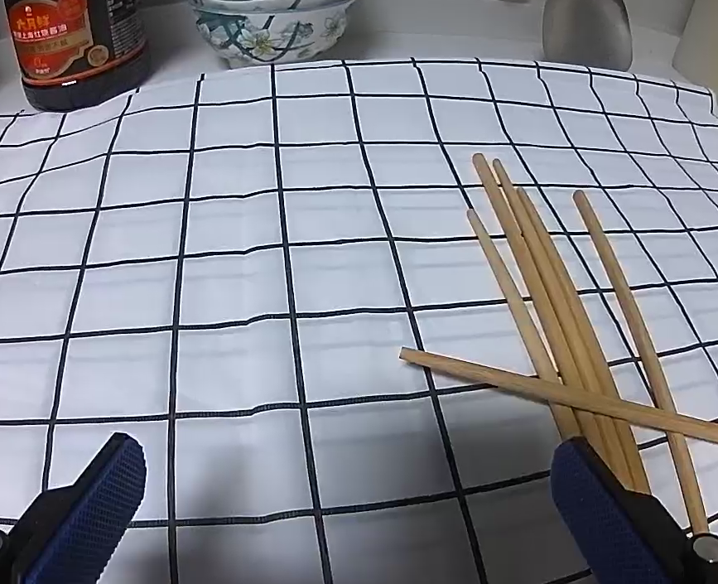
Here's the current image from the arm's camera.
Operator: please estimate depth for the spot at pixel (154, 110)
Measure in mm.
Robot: 275 mm
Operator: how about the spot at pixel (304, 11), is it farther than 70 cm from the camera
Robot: Nope
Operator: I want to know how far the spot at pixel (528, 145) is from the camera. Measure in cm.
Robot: 29.7 cm
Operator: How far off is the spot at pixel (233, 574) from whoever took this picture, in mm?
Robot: 132 mm
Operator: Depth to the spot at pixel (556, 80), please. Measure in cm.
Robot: 33.0 cm
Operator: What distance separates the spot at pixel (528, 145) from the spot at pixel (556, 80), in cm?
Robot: 8.1 cm
